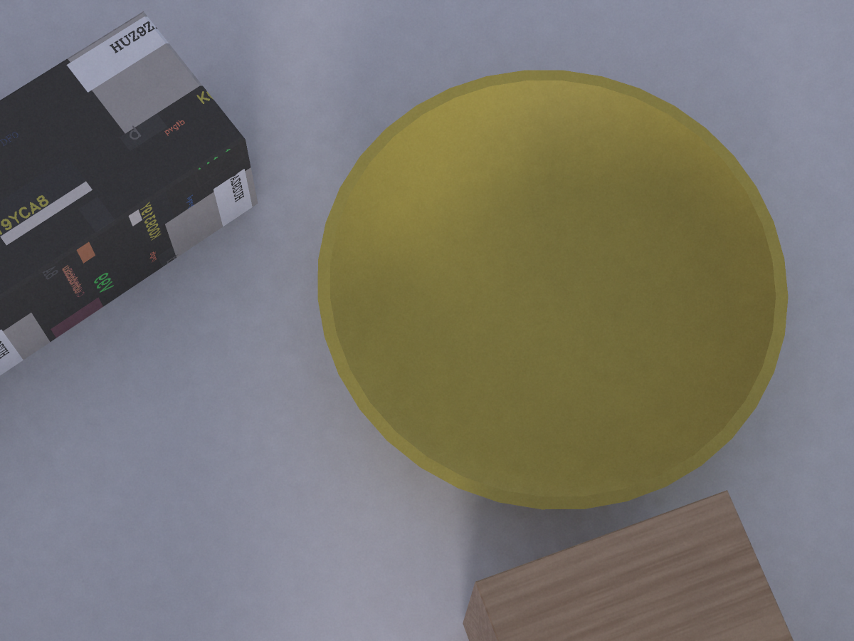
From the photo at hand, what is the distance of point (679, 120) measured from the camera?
0.385 meters

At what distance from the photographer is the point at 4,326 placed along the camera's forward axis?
14.29 inches

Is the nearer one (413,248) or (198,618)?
(198,618)

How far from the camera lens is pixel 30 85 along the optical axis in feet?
1.209

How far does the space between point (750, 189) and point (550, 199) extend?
0.052 m

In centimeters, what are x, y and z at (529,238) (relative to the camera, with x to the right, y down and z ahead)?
(2.7, -2.1, 39.6)

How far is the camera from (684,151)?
0.388m

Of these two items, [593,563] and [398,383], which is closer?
[593,563]

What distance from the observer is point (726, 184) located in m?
0.383

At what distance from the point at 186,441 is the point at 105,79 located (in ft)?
0.298

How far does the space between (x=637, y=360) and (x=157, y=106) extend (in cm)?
13.4

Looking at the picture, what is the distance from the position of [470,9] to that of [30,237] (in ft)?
0.464

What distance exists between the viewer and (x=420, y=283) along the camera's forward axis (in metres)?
0.390

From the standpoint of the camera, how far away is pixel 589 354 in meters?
0.386

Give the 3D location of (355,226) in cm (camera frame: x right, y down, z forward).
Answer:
(-1.8, -2.3, 37.9)

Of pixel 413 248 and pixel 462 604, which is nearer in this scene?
pixel 462 604

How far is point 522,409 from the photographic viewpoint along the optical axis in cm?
38.0
